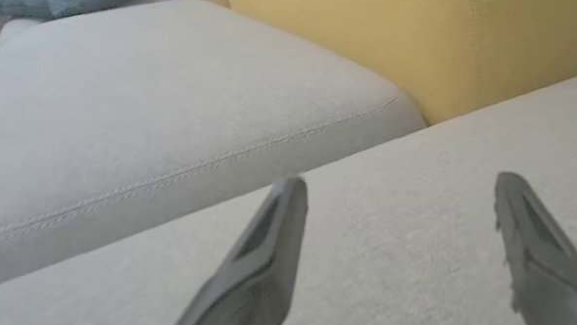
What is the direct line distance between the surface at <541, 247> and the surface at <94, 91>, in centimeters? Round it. 69
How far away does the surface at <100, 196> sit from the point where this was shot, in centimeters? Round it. 51
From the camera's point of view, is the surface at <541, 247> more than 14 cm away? no
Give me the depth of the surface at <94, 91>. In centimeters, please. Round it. 69
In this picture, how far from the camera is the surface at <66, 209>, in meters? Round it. 0.50
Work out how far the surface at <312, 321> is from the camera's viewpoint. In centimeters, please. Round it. 23
